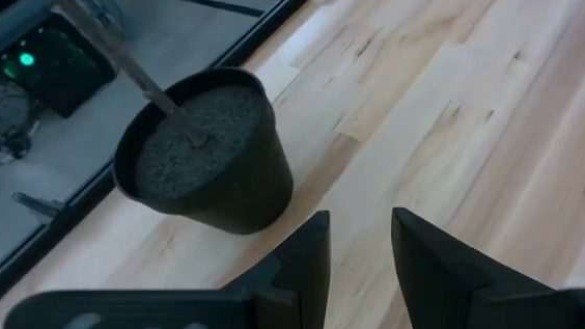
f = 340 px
<question>which way to nudge the arm for the plant pot at 238,201, left or right
[A] right
[B] left</question>
<answer>[B]</answer>
<question>Forward gap along the tool axis between gripper tips and the plant pot at 238,201?
[A] 12 cm
[B] 25 cm
[C] 115 cm
[D] 53 cm</question>
<answer>[A]</answer>
